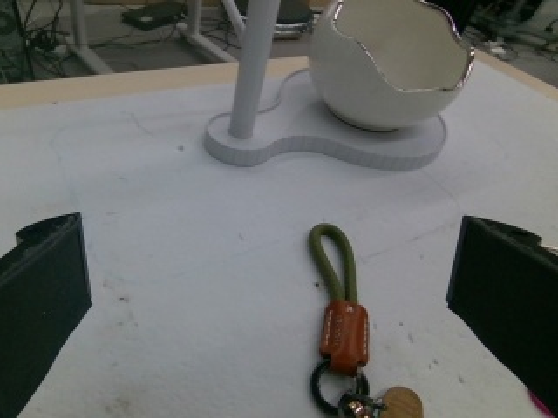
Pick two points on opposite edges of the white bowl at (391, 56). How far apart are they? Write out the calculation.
True size ≈ 13.4 cm
Edge pixels: (309, 65), (471, 65)
Size in pixels = 471 - 309 = 162 px
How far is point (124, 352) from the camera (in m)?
0.188
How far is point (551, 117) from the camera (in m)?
0.457
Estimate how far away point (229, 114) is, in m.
0.331
